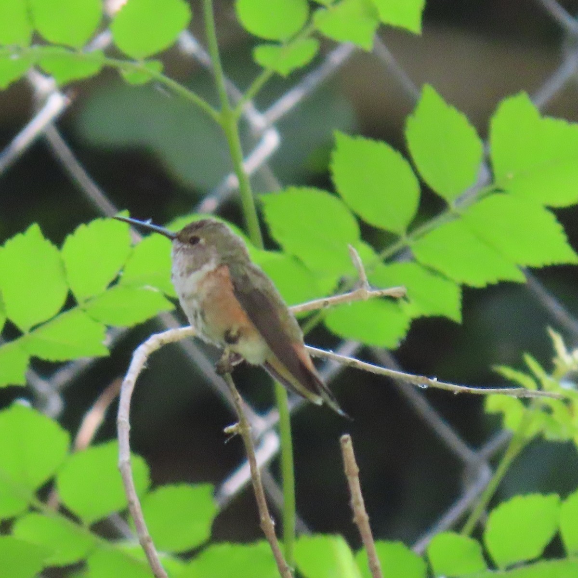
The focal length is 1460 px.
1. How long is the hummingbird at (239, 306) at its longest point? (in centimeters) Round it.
Approximately 9 cm.
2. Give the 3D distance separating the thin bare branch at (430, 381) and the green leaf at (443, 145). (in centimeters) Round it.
Approximately 9 cm.
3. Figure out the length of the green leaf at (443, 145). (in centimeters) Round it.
Approximately 3 cm.
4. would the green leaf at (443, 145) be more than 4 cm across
No.
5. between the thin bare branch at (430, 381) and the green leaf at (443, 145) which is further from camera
The green leaf.
